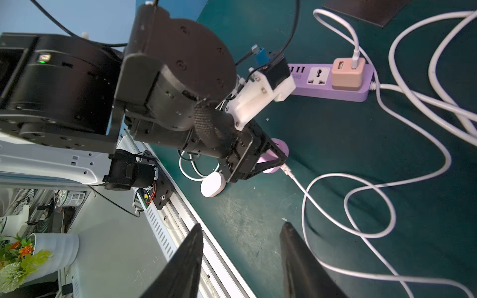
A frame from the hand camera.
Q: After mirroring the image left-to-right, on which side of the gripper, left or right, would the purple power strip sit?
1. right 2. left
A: 2.
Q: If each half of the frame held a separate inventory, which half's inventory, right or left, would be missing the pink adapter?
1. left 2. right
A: 1.
